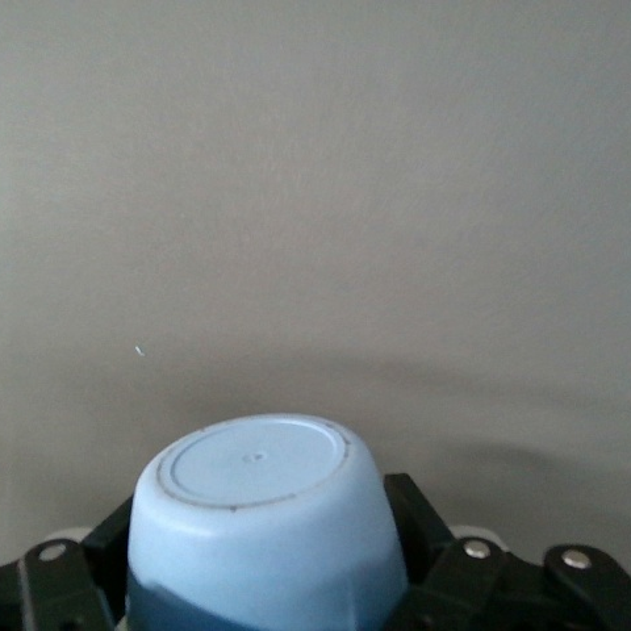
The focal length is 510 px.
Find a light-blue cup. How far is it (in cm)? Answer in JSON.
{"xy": [264, 531], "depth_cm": 10.3}
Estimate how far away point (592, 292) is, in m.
0.193
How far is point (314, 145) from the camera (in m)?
0.247
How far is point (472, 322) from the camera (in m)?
0.216
